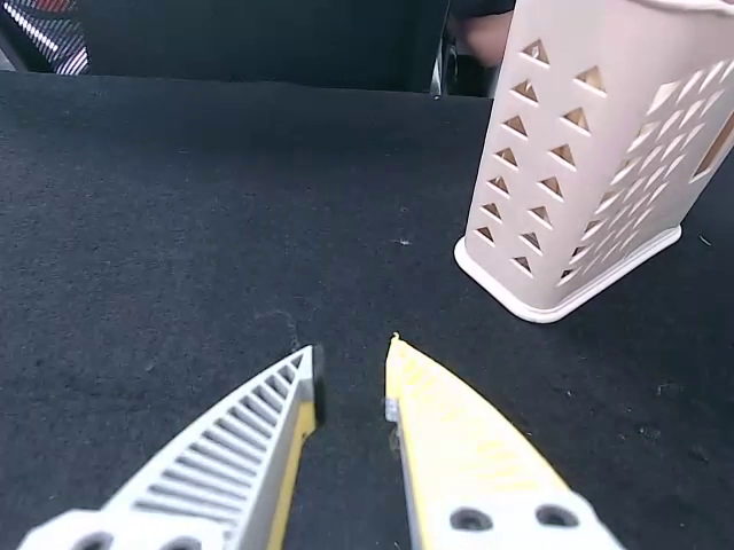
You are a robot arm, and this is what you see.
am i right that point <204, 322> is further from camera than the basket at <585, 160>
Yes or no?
Yes.
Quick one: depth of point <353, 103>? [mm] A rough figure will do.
About 410 millimetres.
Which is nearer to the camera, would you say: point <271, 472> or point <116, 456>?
Point <271, 472>.
